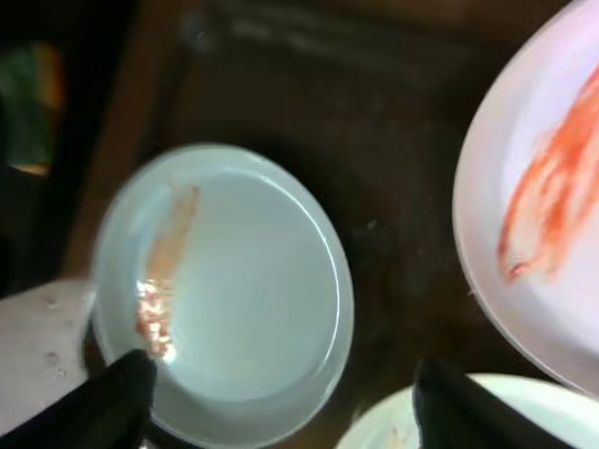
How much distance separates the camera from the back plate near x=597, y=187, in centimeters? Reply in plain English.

The camera is separated from the back plate near x=597, y=187 by 19.9 centimeters.

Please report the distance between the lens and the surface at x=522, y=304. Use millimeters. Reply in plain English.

The depth of the surface at x=522, y=304 is 211 millimeters.

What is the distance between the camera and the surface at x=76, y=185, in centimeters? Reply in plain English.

Measured from the camera, the surface at x=76, y=185 is 32.1 centimeters away.

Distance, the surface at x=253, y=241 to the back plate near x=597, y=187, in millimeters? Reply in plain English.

The surface at x=253, y=241 and the back plate near x=597, y=187 sit about 188 millimeters from each other.

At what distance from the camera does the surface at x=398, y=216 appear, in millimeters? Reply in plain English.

The range from the camera to the surface at x=398, y=216 is 235 millimeters.

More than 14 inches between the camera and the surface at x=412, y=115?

No.

